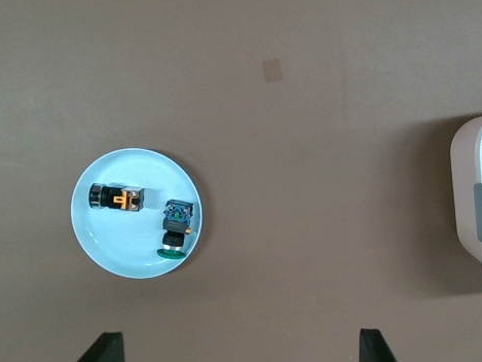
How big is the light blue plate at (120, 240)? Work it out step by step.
True span ≈ 18.4 cm
Edge pixels: (136, 148), (136, 278)
Span in the image = 278 − 148 = 130 px
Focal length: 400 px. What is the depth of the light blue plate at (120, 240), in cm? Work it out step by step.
Distance = focal length × true span ÷ span in the image = 400 × 18.4 ÷ 130 = 56.6 cm
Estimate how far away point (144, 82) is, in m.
0.552
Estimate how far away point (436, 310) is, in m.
0.581
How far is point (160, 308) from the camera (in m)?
0.590
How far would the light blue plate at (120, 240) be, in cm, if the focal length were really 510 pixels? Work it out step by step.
Distance = focal length × true span ÷ span in the image = 510 × 18.4 ÷ 130 = 72.2 cm
